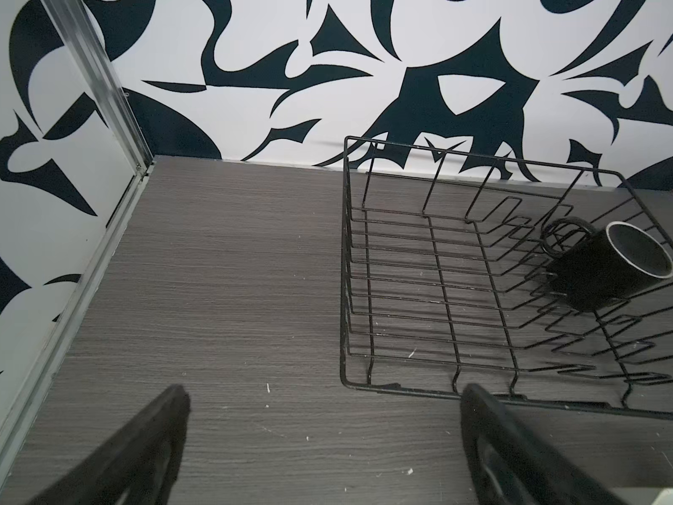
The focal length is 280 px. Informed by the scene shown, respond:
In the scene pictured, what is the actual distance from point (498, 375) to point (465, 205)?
298mm

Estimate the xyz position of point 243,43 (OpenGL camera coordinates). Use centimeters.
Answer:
(-13.6, 28.3, -38.9)

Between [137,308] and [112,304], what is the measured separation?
0.031 metres

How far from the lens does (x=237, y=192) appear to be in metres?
0.478

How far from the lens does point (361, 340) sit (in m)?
0.376

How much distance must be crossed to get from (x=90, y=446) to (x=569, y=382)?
0.564 meters

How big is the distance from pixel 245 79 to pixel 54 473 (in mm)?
496

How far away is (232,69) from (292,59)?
9.2 cm

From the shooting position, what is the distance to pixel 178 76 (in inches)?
16.15

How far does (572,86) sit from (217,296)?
66.2cm

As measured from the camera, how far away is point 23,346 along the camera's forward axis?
0.307m

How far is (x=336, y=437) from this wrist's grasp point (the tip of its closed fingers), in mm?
257

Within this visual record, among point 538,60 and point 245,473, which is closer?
point 245,473

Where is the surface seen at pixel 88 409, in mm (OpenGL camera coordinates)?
(-259, -153, -280)

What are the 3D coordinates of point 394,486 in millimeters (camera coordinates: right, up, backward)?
(59, -225, -301)

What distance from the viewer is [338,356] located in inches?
14.09

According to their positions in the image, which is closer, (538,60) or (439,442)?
(439,442)

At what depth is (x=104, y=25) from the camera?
35.3 cm

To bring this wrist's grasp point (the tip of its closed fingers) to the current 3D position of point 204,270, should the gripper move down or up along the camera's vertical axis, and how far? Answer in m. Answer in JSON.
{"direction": "up", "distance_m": 0.024}

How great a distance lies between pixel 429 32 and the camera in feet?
1.350

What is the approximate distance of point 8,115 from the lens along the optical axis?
0.276 meters

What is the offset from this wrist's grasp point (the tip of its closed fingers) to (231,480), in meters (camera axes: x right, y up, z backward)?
(-0.098, -0.161, -0.178)

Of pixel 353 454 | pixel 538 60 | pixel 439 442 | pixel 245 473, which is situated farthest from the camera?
pixel 538 60

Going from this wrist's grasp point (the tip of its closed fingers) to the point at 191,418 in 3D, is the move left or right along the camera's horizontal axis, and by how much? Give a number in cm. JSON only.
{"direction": "left", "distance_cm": 14.9}

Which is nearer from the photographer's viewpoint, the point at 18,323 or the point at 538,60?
the point at 18,323

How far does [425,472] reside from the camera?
0.313m

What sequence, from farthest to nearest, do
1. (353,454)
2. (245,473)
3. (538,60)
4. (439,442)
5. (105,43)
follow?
(538,60), (105,43), (439,442), (353,454), (245,473)
